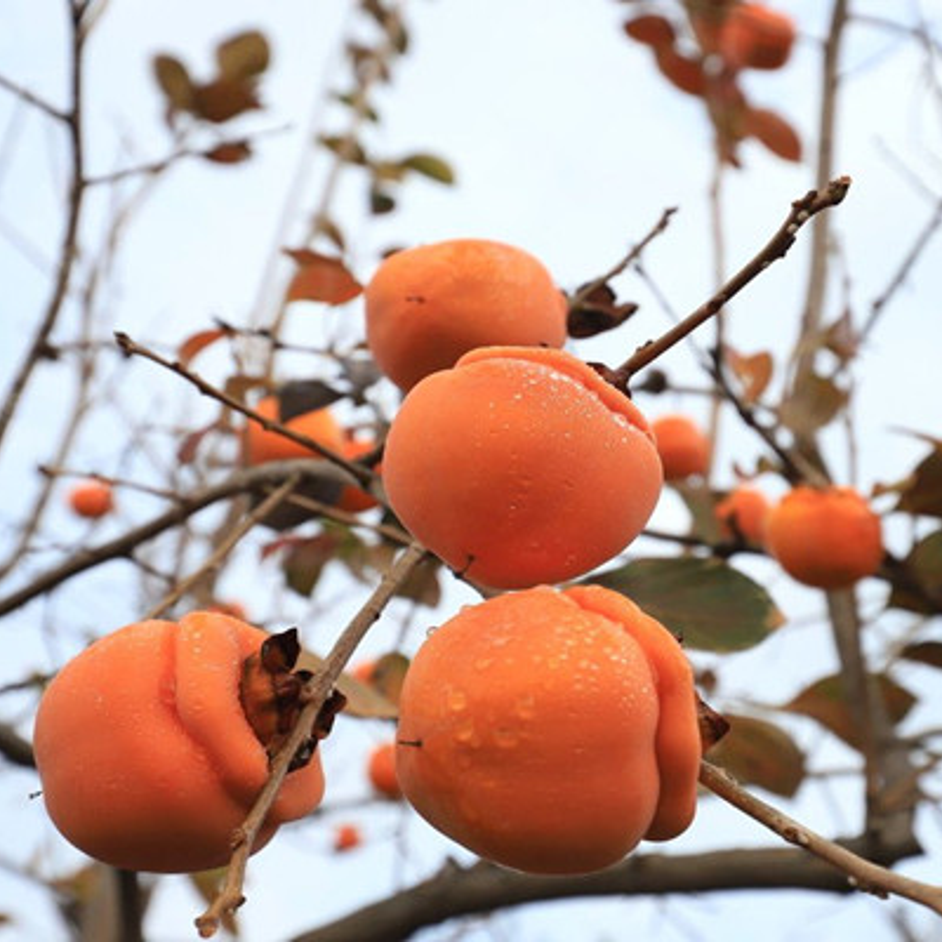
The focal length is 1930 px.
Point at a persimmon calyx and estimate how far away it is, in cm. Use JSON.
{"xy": [283, 698], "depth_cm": 43.6}
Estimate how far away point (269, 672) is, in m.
0.437
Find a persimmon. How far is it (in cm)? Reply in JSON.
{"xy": [552, 731], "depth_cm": 41.7}
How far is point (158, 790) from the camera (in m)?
0.427
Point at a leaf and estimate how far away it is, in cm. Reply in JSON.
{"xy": [698, 601], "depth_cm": 60.5}
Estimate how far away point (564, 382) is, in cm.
45.5
